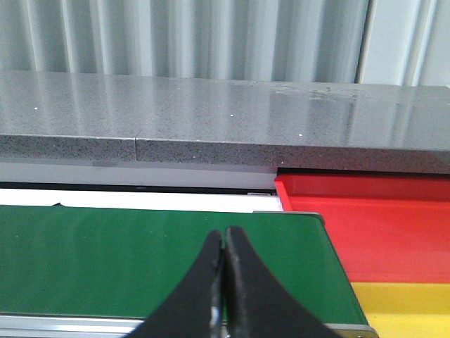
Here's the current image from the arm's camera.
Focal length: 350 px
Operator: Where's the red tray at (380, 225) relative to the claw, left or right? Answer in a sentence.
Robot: Horizontally, the red tray at (380, 225) is offset from the gripper to the right.
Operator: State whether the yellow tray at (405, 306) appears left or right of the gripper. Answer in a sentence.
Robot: Aligning the TCP with the yellow tray at (405, 306) requires a shift to the right.
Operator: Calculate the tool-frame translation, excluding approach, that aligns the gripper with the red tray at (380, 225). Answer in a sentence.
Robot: The alignment correction needed for the red tray at (380, 225) in the gripper's own frame is 215 millimeters right and 186 millimeters down.
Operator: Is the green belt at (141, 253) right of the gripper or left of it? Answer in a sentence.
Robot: The side of the gripper that the green belt at (141, 253) is on is the left.
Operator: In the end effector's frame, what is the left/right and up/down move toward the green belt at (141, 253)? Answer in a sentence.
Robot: To line the gripper up with the green belt at (141, 253) in its own frame, it should move 77 millimeters left and 118 millimeters down.
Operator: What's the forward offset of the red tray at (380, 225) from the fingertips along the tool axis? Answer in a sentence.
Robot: The approach depth from the fingertips to the red tray at (380, 225) is about 331 millimeters.
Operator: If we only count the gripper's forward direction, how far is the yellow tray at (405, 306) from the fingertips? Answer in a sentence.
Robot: The approach depth from the fingertips to the yellow tray at (405, 306) is about 173 millimeters.
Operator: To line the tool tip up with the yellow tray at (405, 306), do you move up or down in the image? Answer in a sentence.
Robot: Aiming the end effector at the yellow tray at (405, 306) requires, in the camera image, a move down.
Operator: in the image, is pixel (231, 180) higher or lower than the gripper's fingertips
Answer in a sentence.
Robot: In the image, pixel (231, 180) appears higher than the gripper's fingertips.
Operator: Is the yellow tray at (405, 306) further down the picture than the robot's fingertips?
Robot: Yes.
